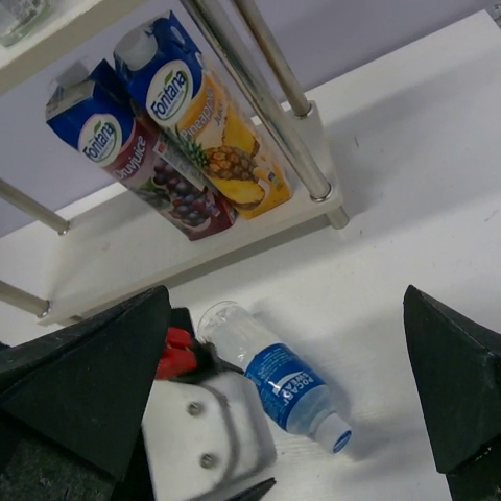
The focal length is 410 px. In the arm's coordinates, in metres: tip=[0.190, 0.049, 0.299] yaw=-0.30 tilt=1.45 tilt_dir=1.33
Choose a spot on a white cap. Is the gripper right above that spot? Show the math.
White cap: at (333, 432)
Going straight down, the gripper lands at: (432, 423)
Error right in the picture ≈ -0.081 m
Error up in the picture ≈ -0.009 m
Picture right, in the arm's axes = (cos(yaw), sin(yaw)) = (cos(-0.30), sin(-0.30)) = (0.955, -0.296)
Picture up, in the arm's axes = (-sin(yaw), cos(yaw)) = (0.296, 0.955)
Move = error right * picture right + error up * picture up = -0.081 * (0.955, -0.296) + (-0.009) * (0.296, 0.955) = (-0.080, 0.015) m
Target = tip + move = (0.190, 0.049) + (-0.080, 0.015) = (0.110, 0.064) m
Length of the move = sqrt((-0.080)^2 + 0.015^2) = 0.081 m
Lined up (within 0.02 m)? 0.081 >= 0.02, so no
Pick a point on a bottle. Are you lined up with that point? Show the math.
Bottle: at (293, 394)
Going straight down, the gripper lands at: (432, 423)
Error right in the picture ≈ -0.112 m
Error up in the picture ≈ 0.024 m
Picture right, in the arm's axes = (cos(yaw), sin(yaw)) = (cos(-0.30), sin(-0.30)) = (0.955, -0.296)
Picture up, in the arm's axes = (-sin(yaw), cos(yaw)) = (0.296, 0.955)
Move = error right * picture right + error up * picture up = -0.112 * (0.955, -0.296) + 0.024 * (0.296, 0.955) = (-0.100, 0.056) m
Target = tip + move = (0.190, 0.049) + (-0.100, 0.056) = (0.090, 0.105) m
Length of the move = sqrt((-0.100)^2 + 0.056^2) = 0.115 m
Lined up (within 0.02 m)? 0.115 >= 0.02, so no
